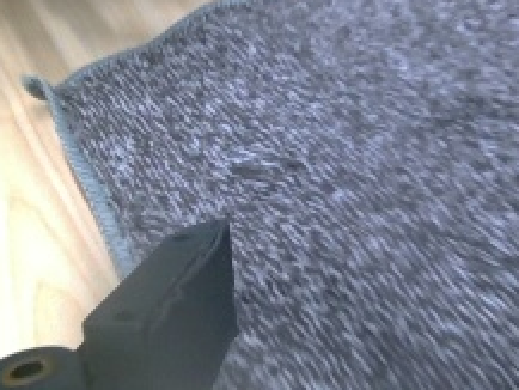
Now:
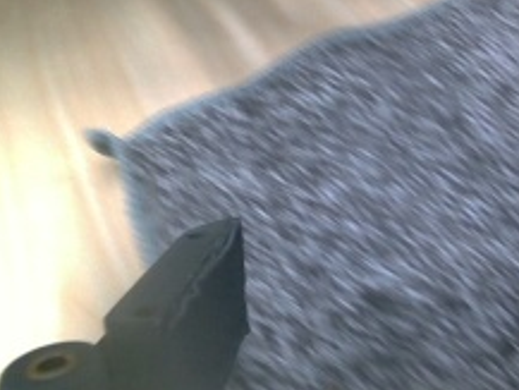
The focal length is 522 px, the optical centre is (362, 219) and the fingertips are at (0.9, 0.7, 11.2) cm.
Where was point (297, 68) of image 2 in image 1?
[190, 27]
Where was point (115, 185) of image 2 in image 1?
[49, 119]
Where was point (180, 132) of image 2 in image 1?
[97, 79]
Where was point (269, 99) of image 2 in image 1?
[167, 51]
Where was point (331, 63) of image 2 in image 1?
[214, 21]
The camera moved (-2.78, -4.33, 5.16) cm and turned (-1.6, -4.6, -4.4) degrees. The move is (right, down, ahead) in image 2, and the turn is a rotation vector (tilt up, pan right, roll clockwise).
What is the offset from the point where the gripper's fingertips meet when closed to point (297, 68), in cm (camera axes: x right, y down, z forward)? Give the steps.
Match in image 1: (190, 27)
Lens distortion: small
Without the rotation = (190, 27) rotated by (1.6, 4.6, 4.4) degrees = (249, 4)
Disparity in y = 4 - 68 = -64 px
Pixels from centre = 4 - 219 = -215 px
Depth = (focal length · move down - pixels from centre · move ahead) / disparity = (522 · (-4.33) - (-215) · 5.16) / (-64) = (-2260.26 - (-1109.4)) / (-64) = -1150.86 / (-64) = 18.0 cm
Right of the camera = (x - centre x) · depth / focal length = (297 - 362) · 18.0 / 522 = -2.2 cm
Down from the camera = (y - centre y) · depth / focal length = (68 - 219) · 18.0 / 522 = -5.2 cm
From the fingertips = (right, down, depth) - fingertips = (-2.2, -5.2, 18.0) - (0.9, 0.7, 11.2) = (-3.1, -5.9, 6.8) cm
Between the fingers? no
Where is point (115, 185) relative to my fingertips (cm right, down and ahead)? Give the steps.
Match in image 1: (49, 119)
Lens distortion: small
Without the rotation = (49, 119) rotated by (1.6, 4.6, 4.4) degrees = (110, 87)
Disparity in y = 87 - 185 = -98 px
Pixels from centre = 87 - 219 = -132 px
Depth = (focal length · move down - pixels from centre · move ahead) / disparity = (522 · (-4.33) - (-132) · 5.16) / (-98) = (-2260.26 - (-681.12)) / (-98) = -1579.14 / (-98) = 16.1 cm
Right of the camera = (x - centre x) · depth / focal length = (115 - 362) · 16.1 / 522 = -7.6 cm
Down from the camera = (y - centre y) · depth / focal length = (185 - 219) · 16.1 / 522 = -1.0 cm
From the fingertips = (right, down, depth) - fingertips = (-7.6, -1.0, 16.1) - (0.9, 0.7, 11.2) = (-8.5, -1.7, 4.9) cm
Between the fingers? no
